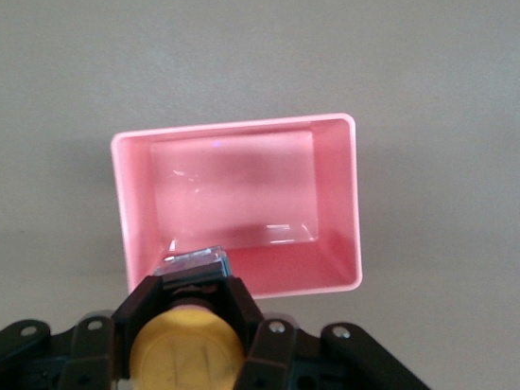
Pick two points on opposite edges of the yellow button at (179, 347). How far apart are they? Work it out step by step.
True size ≈ 3.5 cm
Edges: (132, 347), (241, 347)
Apparent size = 241 - 132 = 109 px
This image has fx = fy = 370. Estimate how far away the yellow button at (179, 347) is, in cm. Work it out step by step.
Depth = focal length × true size / apparent size = 370 × 3.5 / 109 = 11.9 cm
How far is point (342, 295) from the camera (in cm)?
30.3
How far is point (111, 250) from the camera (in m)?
0.30
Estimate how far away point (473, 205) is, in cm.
29.5
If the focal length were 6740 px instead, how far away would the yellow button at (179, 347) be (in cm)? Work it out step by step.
Depth = focal length × true size / apparent size = 6740 × 3.5 / 109 = 216.4 cm
